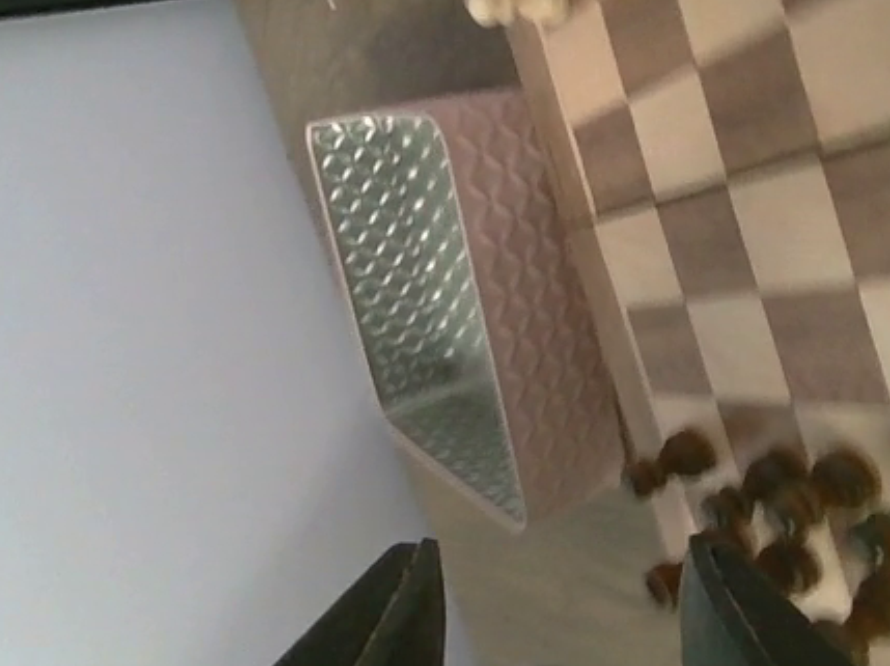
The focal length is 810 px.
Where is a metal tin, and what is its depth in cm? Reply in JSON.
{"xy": [449, 299], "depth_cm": 46.0}
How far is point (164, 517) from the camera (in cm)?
62.9
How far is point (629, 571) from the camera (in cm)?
36.7
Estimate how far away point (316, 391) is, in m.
0.69
